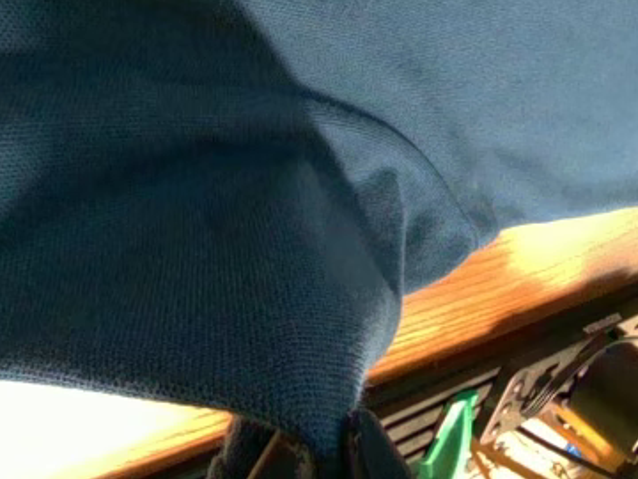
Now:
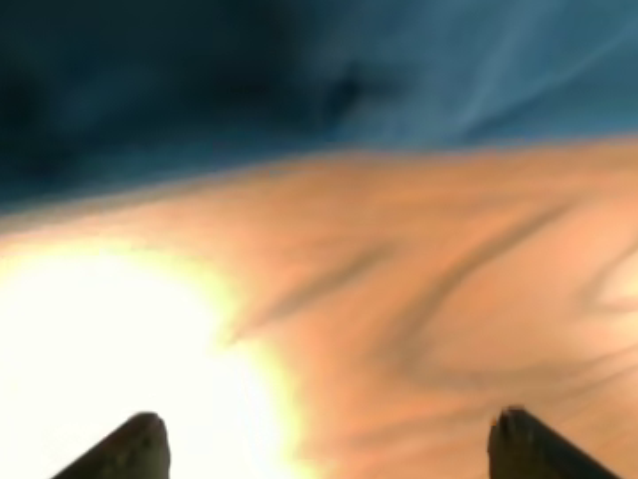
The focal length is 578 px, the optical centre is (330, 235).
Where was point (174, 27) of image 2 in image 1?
out of view
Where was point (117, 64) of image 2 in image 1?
out of view
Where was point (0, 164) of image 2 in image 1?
out of view
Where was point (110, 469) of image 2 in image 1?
on the gripper
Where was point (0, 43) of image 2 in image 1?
out of view
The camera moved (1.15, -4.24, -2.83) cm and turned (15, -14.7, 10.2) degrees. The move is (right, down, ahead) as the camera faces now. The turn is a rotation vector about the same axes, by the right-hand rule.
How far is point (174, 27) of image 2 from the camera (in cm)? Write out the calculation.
In image 1: out of view, so can't triangulate
Estimated depth ≈ 14.5 cm
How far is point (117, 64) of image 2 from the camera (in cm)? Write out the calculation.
In image 1: out of view, so can't triangulate
Estimated depth ≈ 14.2 cm
